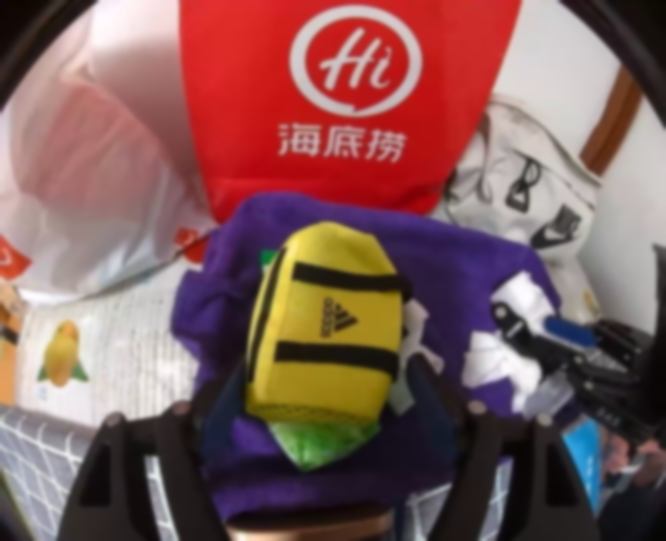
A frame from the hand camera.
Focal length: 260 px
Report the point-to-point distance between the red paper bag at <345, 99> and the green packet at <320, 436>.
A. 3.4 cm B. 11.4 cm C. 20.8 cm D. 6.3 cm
C. 20.8 cm
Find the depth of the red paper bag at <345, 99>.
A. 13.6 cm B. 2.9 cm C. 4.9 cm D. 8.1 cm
A. 13.6 cm
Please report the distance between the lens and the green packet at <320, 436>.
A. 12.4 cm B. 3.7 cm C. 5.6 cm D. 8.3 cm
A. 12.4 cm
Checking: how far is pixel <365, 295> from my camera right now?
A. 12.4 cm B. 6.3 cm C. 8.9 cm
A. 12.4 cm
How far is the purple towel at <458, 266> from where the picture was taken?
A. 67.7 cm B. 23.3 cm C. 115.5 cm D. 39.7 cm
B. 23.3 cm
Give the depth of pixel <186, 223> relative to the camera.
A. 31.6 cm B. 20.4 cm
B. 20.4 cm
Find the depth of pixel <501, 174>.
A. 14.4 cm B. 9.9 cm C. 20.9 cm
C. 20.9 cm
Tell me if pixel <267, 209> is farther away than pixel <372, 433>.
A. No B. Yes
B. Yes
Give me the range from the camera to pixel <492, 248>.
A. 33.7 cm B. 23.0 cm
B. 23.0 cm
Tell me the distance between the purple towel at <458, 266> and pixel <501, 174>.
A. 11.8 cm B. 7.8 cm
A. 11.8 cm
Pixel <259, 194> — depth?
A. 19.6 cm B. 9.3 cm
A. 19.6 cm
